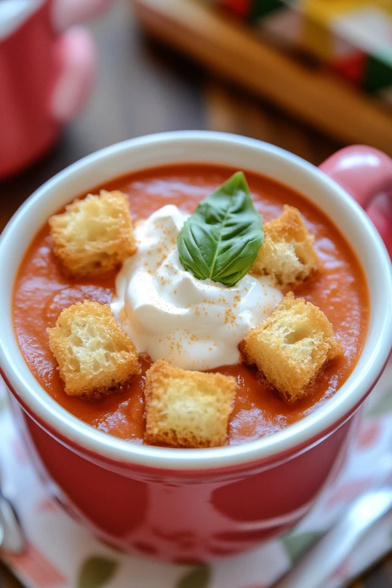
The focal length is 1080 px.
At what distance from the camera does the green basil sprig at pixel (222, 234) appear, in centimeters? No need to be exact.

Roughly 30 cm

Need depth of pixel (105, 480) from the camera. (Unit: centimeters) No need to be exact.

Roughly 27 cm

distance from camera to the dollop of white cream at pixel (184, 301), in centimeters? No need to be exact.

Roughly 29 cm

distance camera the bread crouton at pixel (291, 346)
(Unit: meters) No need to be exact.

Roughly 0.28 m

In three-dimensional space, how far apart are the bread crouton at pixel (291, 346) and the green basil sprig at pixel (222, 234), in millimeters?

Roughly 40 mm

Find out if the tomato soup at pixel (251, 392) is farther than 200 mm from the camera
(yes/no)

Yes

